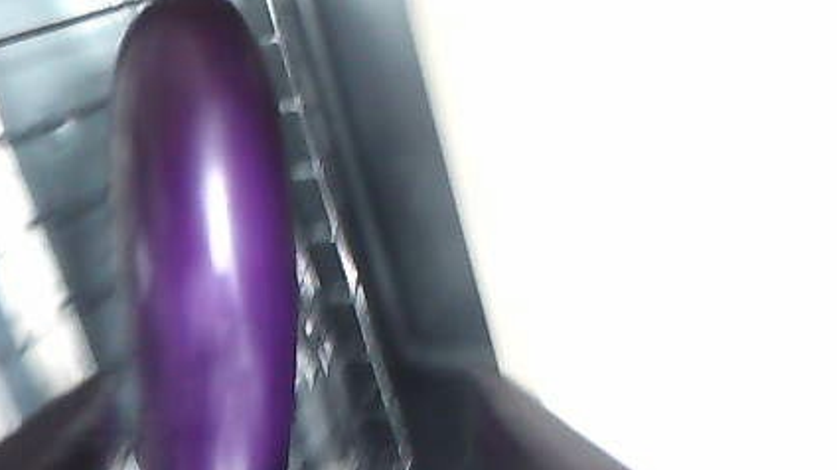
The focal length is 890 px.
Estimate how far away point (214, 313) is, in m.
0.217
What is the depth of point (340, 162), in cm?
37.0
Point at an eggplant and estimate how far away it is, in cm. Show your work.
Position in the image: (204, 305)
Opposite edges: (129, 332), (298, 321)
Size in the image = √((298 − 129)² + (332 − 321)²) = 169 px
True size ≈ 4.5 cm
Distance from the camera = focal length × true size / size in the image = 890 × 4.5 / 169 = 23.7 cm
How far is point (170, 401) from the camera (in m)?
0.223
